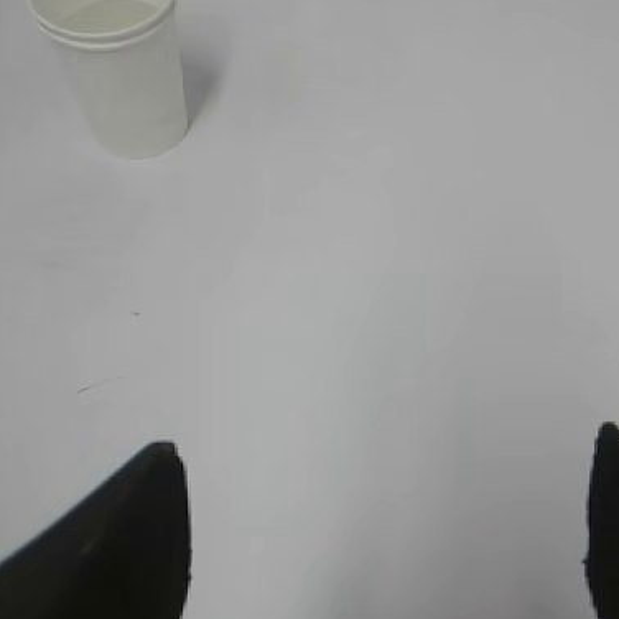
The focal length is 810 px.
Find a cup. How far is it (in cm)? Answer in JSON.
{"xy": [102, 7], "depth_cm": 42.7}
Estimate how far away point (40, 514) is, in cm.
34.0
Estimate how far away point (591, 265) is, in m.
0.425
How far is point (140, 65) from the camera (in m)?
0.408
